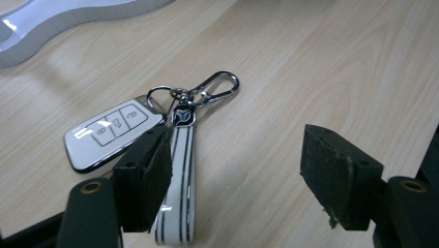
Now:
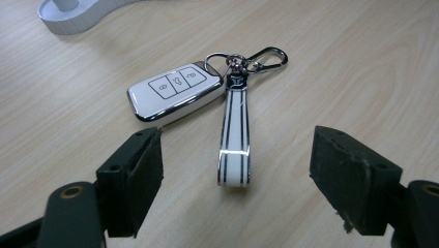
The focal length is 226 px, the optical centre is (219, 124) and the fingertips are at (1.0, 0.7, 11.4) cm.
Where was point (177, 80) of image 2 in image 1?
[116, 121]
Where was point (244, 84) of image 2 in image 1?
[191, 118]
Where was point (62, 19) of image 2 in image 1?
out of view
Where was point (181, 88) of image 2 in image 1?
[120, 131]
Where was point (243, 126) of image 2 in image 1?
[185, 173]
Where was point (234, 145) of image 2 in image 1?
[173, 199]
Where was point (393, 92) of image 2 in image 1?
[349, 114]
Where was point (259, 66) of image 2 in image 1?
[207, 97]
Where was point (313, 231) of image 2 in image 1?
out of view
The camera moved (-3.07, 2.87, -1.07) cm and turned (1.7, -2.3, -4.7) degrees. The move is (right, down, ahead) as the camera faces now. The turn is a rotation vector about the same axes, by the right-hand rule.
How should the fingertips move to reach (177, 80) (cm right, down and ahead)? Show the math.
Same point in image 1: (116, 121)
Lens distortion: small
Without the rotation = (116, 121) rotated by (-1.7, 2.3, 4.7) degrees = (127, 120)
Parallax in x = 127 − 177 = -50 px
Pixels from centre = 127 − 219 = -92 px
Depth = (focal length × move right − pixels from centre × move ahead) ÷ parallax = (226 × (-3.07) − (-92) × (-1.07)) ÷ (-50) = (-693.82 − 98.44) ÷ (-50) = -792.26 ÷ (-50) = 15.8 cm
Right of the camera = (x − centre x) × depth ÷ focal length = (177 − 219) × 15.8 ÷ 226 = -2.9 cm
Down from the camera = (y − centre y) × depth ÷ focal length = (80 − 124) × 15.8 ÷ 226 = -3.1 cm
Offset = (right, down, depth) − fingertips = (-2.9, -3.1, 15.8) − (1.0, 0.7, 11.4) = (-3.9, -3.8, 4.4) cm
Between the fingers? no
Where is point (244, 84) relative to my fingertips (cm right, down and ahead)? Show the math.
Same point in image 1: (191, 118)
Lens distortion: small
Without the rotation = (191, 118) rotated by (-1.7, 2.3, 4.7) degrees = (200, 123)
Parallax in x = 200 − 244 = -44 px
Pixels from centre = 200 − 219 = -19 px
Depth = (focal length × move right − pixels from centre × move ahead) ÷ parallax = (226 × (-3.07) − (-19) × (-1.07)) ÷ (-44) = (-693.82 − 20.33) ÷ (-44) = -714.15 ÷ (-44) = 16.2 cm
Right of the camera = (x − centre x) × depth ÷ focal length = (244 − 219) × 16.2 ÷ 226 = 1.8 cm
Down from the camera = (y − centre y) × depth ÷ focal length = (84 − 124) × 16.2 ÷ 226 = -2.9 cm
Offset = (right, down, depth) − fingertips = (1.8, -2.9, 16.2) − (1.0, 0.7, 11.4) = (0.8, -3.6, 4.8) cm
Between the fingers? no
